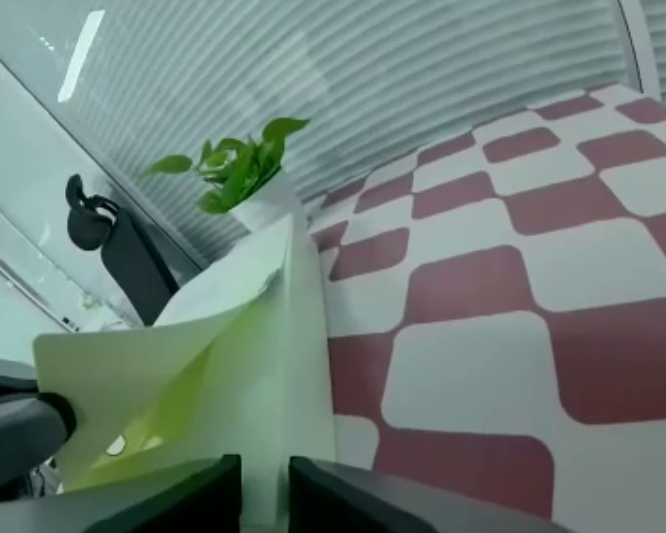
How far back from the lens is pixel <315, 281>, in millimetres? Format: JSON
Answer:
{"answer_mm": 270}
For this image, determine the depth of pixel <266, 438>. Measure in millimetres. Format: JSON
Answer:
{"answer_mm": 114}
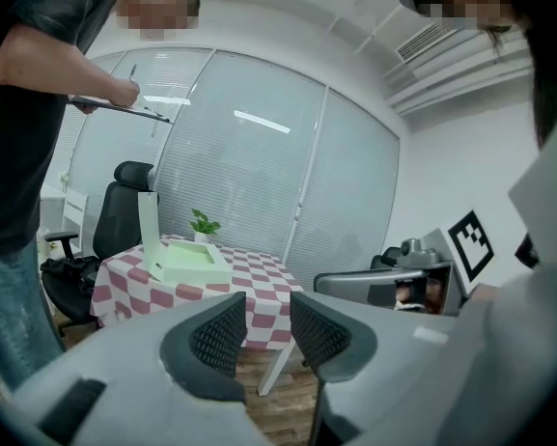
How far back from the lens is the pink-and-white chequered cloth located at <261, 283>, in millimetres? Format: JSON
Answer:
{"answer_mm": 600}
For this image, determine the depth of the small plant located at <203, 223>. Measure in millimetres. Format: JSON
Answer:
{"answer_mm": 807}
